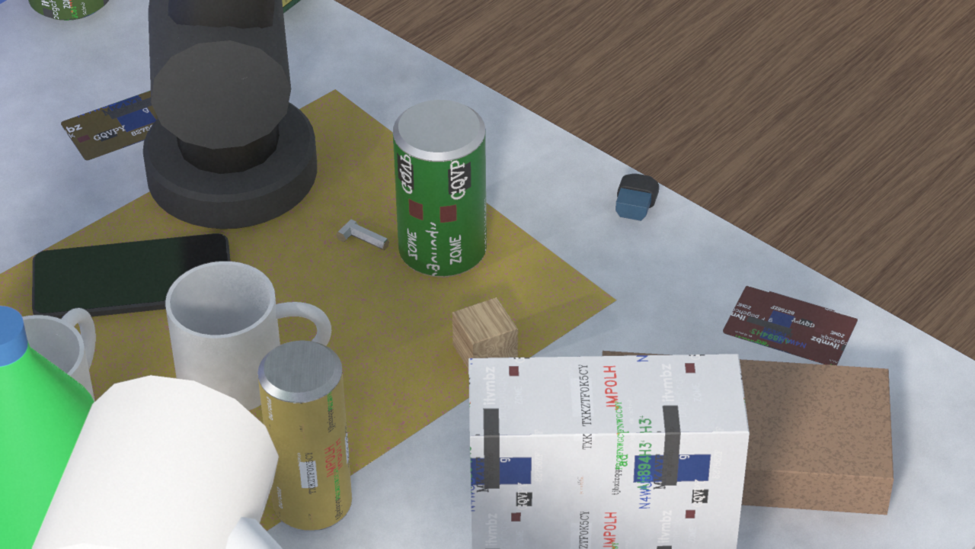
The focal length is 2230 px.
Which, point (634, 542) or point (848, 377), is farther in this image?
point (848, 377)

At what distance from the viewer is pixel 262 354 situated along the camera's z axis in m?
1.529

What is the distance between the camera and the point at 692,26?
9.484 feet

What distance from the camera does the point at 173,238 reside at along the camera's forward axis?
1.669m

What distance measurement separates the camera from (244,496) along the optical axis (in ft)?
3.243

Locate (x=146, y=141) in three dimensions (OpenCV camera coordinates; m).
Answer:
(-0.262, -0.102, 1.709)

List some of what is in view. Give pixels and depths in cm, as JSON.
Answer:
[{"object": "hex key", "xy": [362, 235], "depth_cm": 167.2}, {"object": "card", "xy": [791, 325], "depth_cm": 160.9}]

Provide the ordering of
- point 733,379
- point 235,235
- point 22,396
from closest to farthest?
point 22,396, point 733,379, point 235,235

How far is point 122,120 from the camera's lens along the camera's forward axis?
1779 millimetres

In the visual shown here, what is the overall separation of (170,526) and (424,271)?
70.7 centimetres

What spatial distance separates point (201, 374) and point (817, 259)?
1.200 metres

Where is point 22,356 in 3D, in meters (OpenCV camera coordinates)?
(-0.247, 0.044, 1.185)

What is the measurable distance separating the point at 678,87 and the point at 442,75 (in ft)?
3.360

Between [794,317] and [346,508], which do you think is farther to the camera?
[794,317]

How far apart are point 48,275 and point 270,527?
29.4cm

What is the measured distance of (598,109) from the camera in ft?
9.095

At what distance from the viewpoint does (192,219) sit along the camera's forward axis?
5.517ft

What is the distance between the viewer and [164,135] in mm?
1712
